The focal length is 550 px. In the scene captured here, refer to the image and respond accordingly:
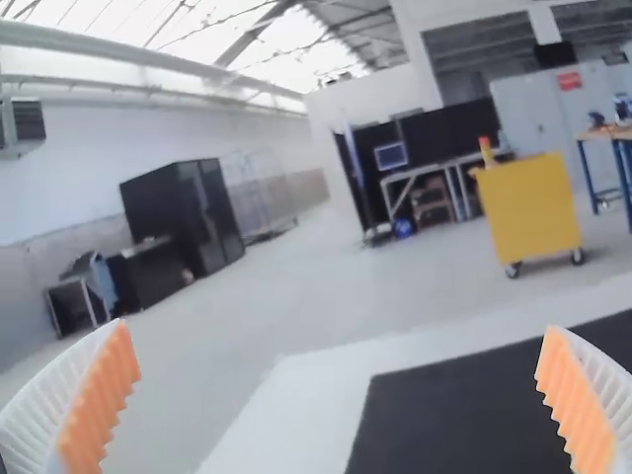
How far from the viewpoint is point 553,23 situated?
667.5 centimetres

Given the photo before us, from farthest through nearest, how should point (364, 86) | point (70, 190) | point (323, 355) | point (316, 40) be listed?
point (316, 40), point (364, 86), point (70, 190), point (323, 355)

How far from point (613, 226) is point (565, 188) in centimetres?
125.4

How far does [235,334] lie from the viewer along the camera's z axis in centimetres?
466.2

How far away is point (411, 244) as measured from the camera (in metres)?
6.403

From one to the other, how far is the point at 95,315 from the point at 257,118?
5131 millimetres

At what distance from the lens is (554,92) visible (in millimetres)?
6393

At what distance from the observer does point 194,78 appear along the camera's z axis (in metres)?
8.023

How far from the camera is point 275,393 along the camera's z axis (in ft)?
3.252

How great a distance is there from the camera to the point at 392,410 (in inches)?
30.78

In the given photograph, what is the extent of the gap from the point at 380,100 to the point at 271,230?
2776 millimetres

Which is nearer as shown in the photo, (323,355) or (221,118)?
(323,355)

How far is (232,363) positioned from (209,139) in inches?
208.50

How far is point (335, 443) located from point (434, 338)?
38.9 cm

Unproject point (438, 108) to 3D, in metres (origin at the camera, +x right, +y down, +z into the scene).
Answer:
(1.383, -1.950, 7.366)

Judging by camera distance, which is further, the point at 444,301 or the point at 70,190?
the point at 70,190

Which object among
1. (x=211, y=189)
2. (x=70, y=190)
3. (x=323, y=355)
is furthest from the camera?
(x=211, y=189)

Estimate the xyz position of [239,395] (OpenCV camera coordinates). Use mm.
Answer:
(-622, 914, 3206)

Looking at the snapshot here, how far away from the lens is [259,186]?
9.033m

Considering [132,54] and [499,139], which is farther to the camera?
[499,139]

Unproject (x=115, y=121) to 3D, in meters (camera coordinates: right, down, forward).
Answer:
(-2.962, -1.641, 6.440)

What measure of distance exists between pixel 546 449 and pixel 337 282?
5.000 m

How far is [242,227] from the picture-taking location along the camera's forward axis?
8361 mm
